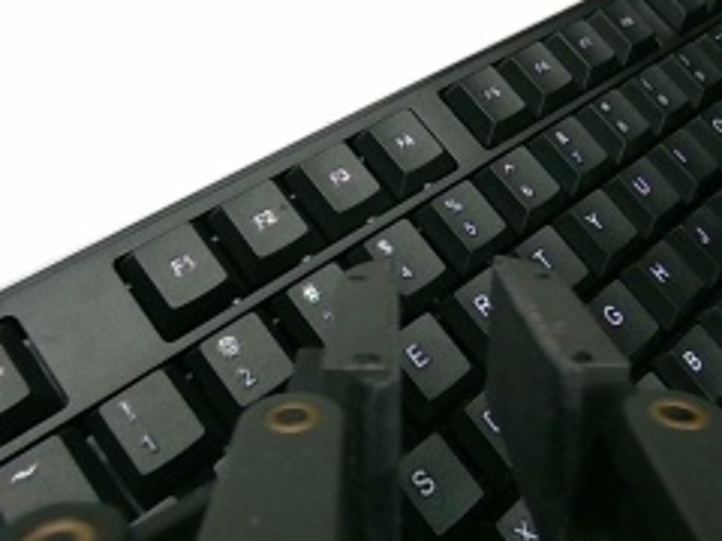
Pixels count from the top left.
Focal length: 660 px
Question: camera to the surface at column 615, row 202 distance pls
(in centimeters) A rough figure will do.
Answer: Approx. 16 cm.

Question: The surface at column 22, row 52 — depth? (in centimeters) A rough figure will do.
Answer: Approx. 16 cm.

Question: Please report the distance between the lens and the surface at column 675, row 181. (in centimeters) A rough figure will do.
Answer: Approx. 16 cm.

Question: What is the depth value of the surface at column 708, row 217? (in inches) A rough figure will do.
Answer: Approx. 6 in.

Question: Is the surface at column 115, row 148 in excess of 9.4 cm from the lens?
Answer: Yes.

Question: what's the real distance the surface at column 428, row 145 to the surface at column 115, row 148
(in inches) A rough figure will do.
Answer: Approx. 3 in.

